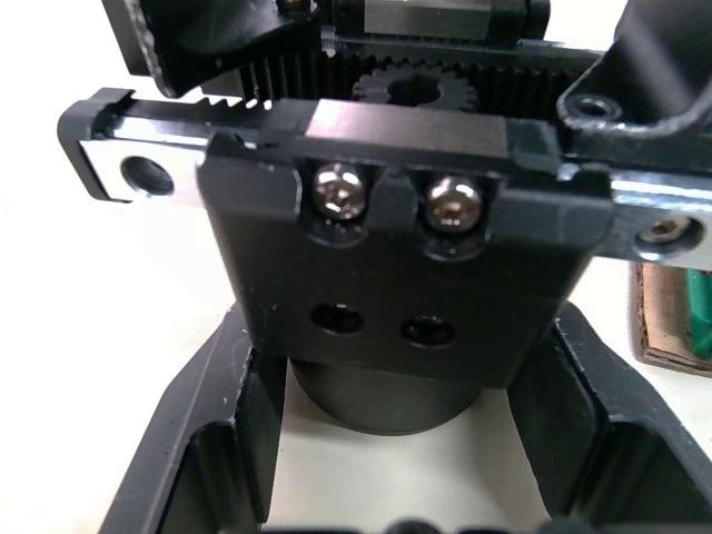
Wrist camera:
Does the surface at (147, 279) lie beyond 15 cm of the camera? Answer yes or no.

No

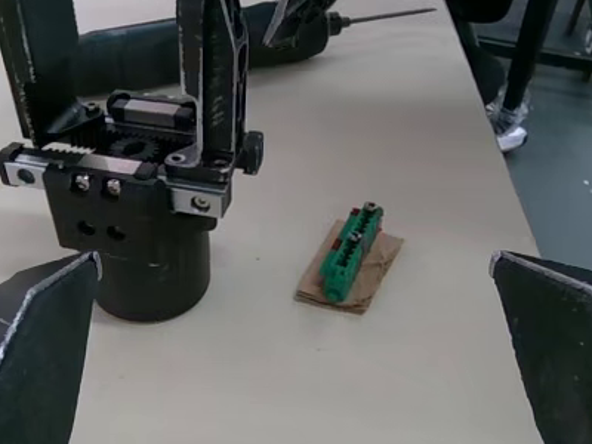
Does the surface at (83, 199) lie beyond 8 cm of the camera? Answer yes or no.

Yes

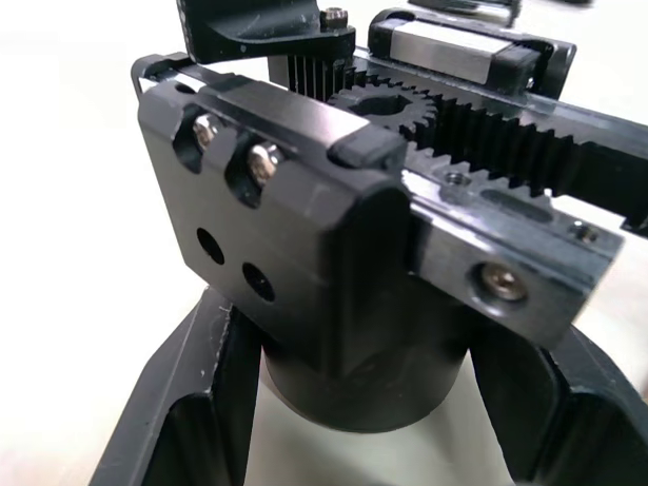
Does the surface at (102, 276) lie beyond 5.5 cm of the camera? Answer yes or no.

Yes

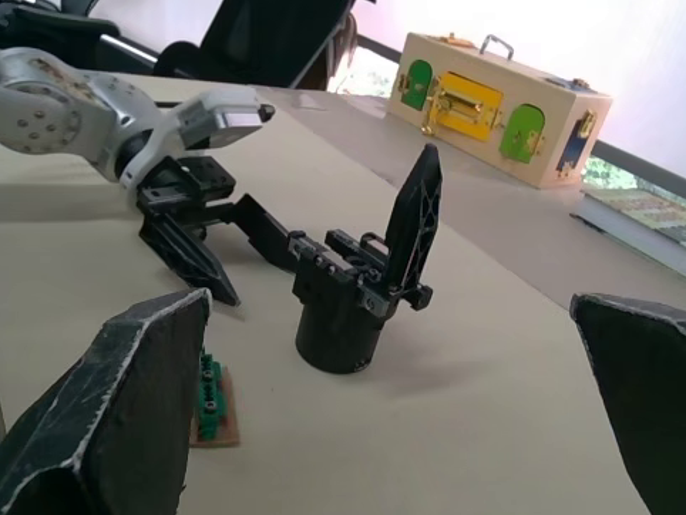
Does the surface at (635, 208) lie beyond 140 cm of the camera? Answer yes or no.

No

